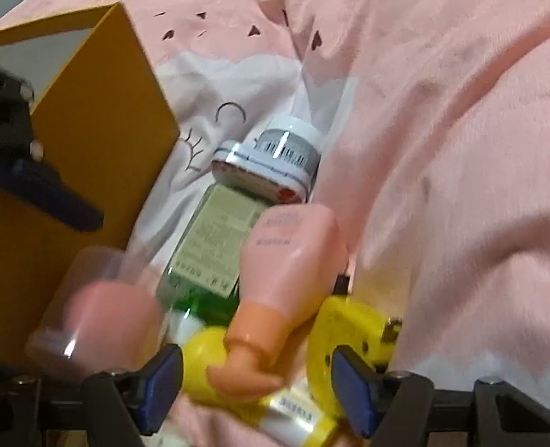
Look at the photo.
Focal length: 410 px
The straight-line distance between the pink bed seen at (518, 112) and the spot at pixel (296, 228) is 11.3 centimeters.
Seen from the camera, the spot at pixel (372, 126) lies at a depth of 20.2 centimeters.
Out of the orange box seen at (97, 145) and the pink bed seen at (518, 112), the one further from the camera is the orange box.
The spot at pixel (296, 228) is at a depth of 19.9 centimeters.
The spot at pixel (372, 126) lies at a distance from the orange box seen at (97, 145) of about 14.3 centimeters.
